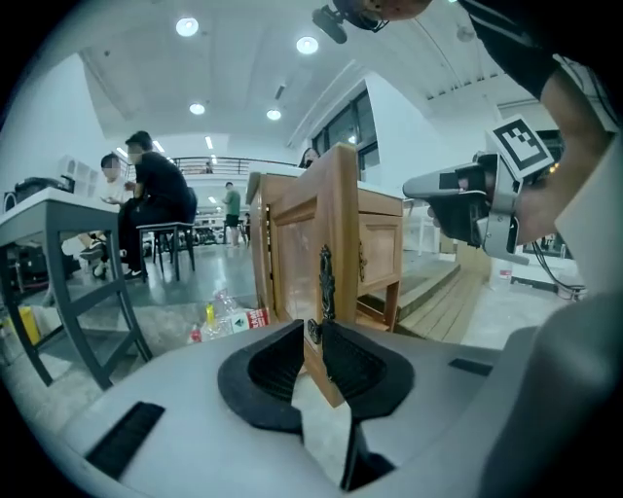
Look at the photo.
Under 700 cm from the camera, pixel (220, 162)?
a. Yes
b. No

a

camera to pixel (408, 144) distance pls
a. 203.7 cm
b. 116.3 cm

a

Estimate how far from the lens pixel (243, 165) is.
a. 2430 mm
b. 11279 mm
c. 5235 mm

c

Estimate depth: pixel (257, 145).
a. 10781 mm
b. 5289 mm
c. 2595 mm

b

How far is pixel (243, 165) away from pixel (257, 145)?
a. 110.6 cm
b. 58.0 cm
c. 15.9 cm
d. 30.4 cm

a

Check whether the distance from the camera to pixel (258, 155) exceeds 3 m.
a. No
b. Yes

b

